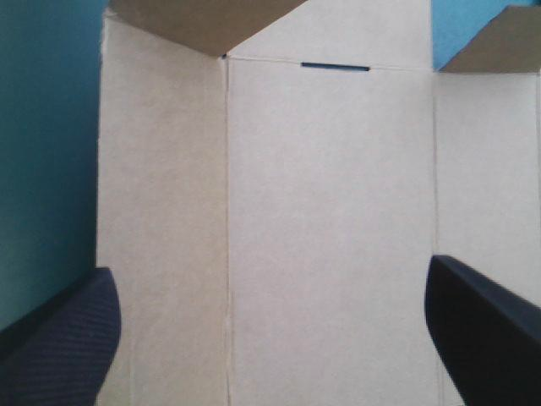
Let me know the depth of the surface at <21, 156>. In cm, please. -> 27.4
Let me know the depth of the surface at <520, 322>. In cm, please. -> 8.1
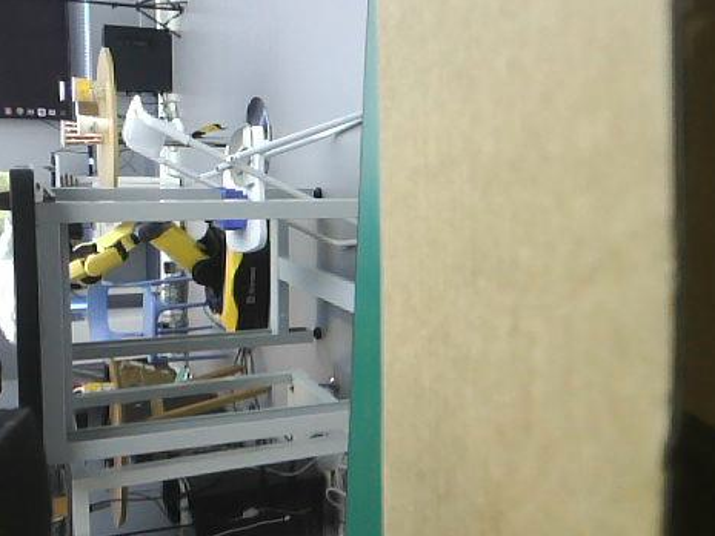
Let me know the depth of the surface at <96, 467>. In cm, please. -> 181.4
Let me know the depth of the surface at <291, 37>. In cm, please. -> 259.7
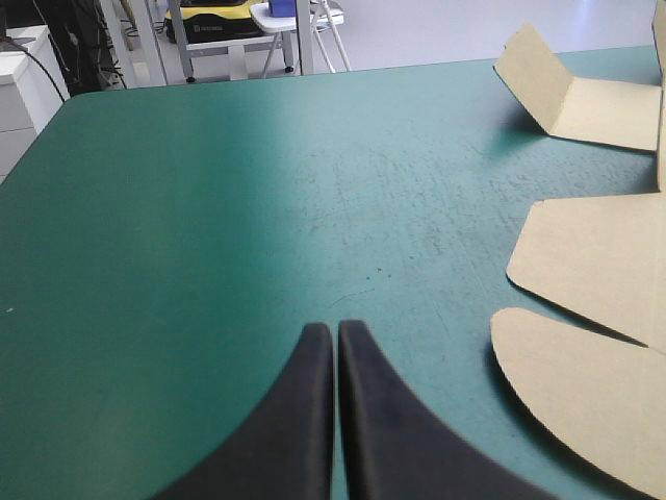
Let me know the depth of the surface at <598, 289>. In cm, please. -> 37.4
Let me know the depth of the surface at <551, 422>. In cm, please. -> 29.4
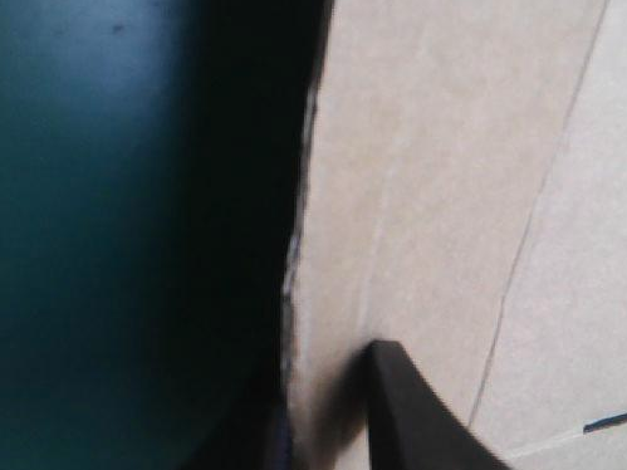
Let me know the depth of the surface at <59, 200>. In cm, please. -> 11.1
Let me know the depth of the surface at <142, 44>. In cm, please. -> 10.5
